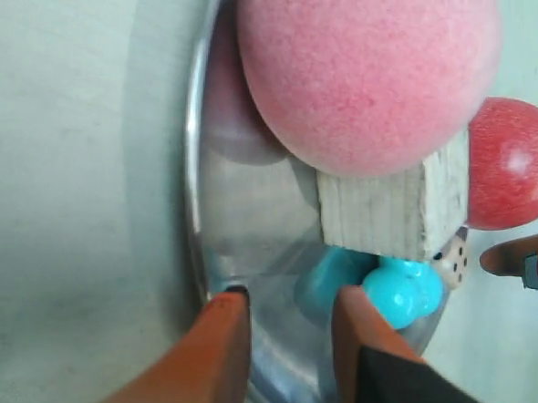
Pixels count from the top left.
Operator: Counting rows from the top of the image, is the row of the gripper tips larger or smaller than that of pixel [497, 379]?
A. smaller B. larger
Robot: A
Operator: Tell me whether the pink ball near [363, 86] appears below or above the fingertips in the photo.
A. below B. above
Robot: B
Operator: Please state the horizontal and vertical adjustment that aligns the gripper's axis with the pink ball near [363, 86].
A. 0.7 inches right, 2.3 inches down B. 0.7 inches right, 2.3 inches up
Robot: B
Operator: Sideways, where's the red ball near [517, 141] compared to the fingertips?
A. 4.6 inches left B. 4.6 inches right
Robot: B
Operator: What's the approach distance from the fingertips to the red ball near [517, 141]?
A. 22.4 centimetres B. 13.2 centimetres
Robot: B
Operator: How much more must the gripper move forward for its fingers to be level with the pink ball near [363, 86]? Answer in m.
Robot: 0.020 metres
